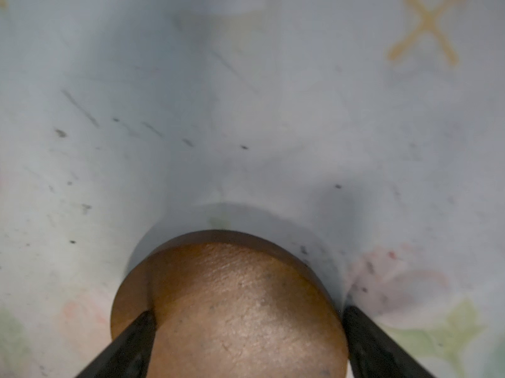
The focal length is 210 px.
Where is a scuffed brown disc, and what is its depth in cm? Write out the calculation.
Location: (246, 317)
Opposite edges: (113, 304), (330, 304)
Size in pixels = 330 - 113 = 217 px
True size ≈ 9.5 cm
Distance = focal length · true size / size in pixels = 210 · 9.5 / 217 = 9.2 cm
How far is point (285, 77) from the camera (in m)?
0.075
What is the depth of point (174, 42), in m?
0.076
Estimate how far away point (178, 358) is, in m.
0.098
